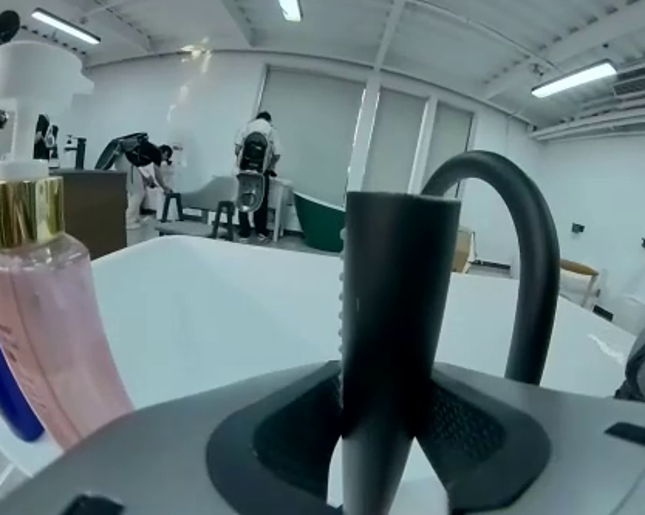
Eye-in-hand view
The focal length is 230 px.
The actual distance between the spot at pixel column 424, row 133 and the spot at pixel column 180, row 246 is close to 373.8 centimetres.
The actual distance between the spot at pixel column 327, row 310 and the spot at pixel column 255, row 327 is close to 23.9 centimetres.
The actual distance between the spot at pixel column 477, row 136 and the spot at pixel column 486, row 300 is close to 370.5 centimetres.
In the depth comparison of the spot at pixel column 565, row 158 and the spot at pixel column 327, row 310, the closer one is the spot at pixel column 327, row 310.
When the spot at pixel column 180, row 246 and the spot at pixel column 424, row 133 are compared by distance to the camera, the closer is the spot at pixel column 180, row 246.
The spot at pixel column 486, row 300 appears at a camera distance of 71.3 centimetres.
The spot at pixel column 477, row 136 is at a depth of 303.4 centimetres.
